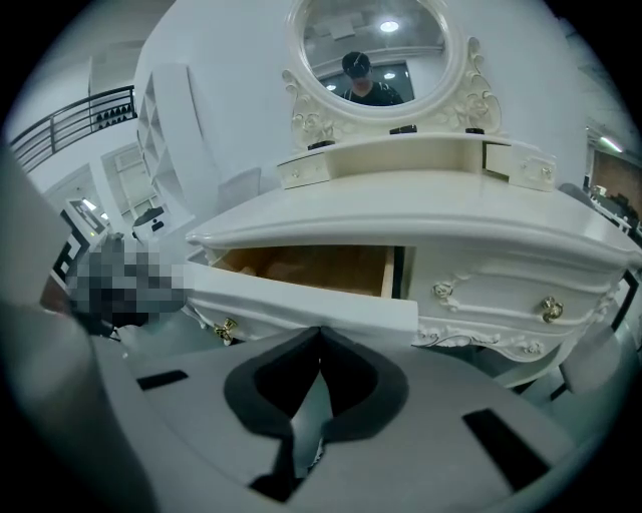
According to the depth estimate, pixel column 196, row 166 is 27.8 inches from the camera.
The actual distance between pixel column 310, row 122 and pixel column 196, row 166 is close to 32.0 inches.
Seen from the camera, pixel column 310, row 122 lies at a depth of 15.6 inches.
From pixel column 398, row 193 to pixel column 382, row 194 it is 0.8 inches.
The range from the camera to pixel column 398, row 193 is 6.6 inches.
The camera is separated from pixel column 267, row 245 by 7.4 inches.
